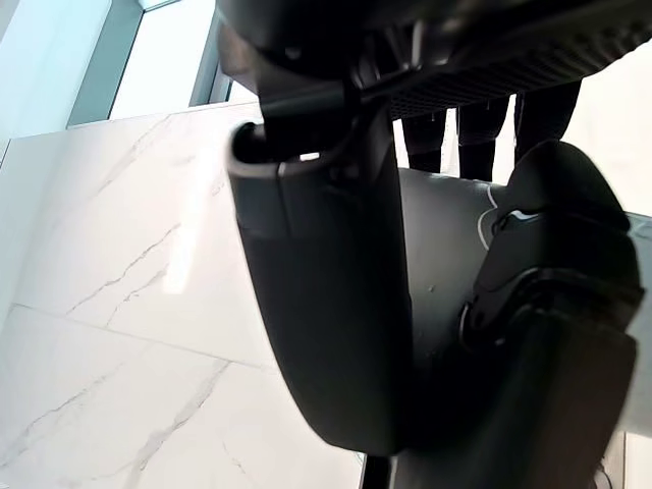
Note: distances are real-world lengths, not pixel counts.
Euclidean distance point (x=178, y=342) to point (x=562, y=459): 0.64 metres
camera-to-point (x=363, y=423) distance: 0.07 metres
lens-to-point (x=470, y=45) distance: 0.05 metres
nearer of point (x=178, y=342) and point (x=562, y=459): point (x=562, y=459)
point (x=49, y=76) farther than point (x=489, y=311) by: 1.17 metres
